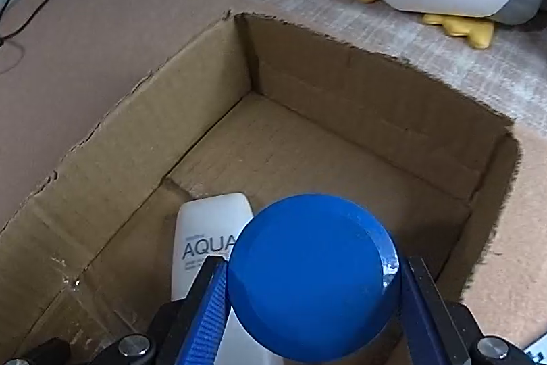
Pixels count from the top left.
Input: Check whether the round blue disc measures more than 0.03 metres from side to side.
A. Yes B. No
Output: A.
Input: Estimate the camera's range to the cardboard box.
A. 0.119 metres B. 0.525 metres C. 0.250 metres D. 1.104 metres
Output: C.
Input: The cardboard box seen at <267, 108> and the round blue disc seen at <311, 270>: distance?
A. 0.160 metres B. 0.723 metres C. 0.340 metres D. 0.075 metres
Output: A.
